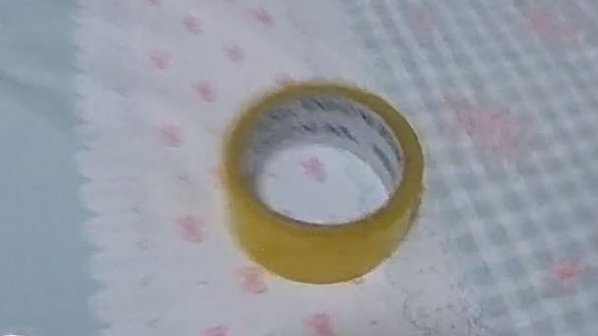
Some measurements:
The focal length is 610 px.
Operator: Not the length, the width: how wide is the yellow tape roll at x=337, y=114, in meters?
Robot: 0.092
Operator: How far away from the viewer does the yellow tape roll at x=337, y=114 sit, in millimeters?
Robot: 331
